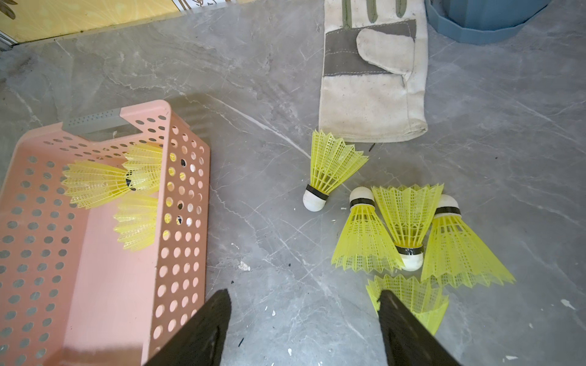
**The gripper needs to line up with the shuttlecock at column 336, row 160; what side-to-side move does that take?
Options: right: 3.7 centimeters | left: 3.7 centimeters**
right: 3.7 centimeters

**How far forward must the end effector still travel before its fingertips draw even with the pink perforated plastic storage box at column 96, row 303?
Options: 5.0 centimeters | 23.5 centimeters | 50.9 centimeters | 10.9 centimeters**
10.9 centimeters

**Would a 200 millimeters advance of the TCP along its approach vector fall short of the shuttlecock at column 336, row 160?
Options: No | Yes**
No

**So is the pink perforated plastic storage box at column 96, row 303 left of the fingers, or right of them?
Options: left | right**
left

